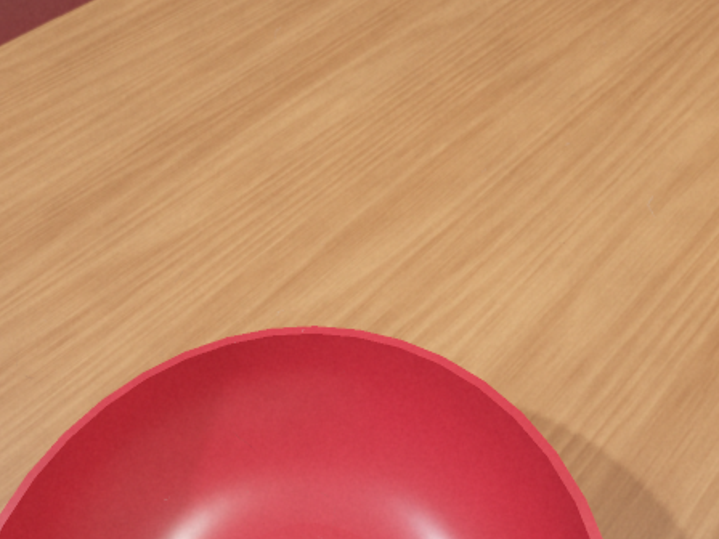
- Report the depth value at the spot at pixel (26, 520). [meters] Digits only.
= 0.175
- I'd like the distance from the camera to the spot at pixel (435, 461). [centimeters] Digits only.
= 20.2
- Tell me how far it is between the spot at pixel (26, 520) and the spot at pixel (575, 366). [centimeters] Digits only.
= 19.3
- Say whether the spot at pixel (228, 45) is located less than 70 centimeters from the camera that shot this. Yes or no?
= yes
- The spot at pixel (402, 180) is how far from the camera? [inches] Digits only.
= 12.6
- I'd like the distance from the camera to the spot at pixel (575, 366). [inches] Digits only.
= 9.5
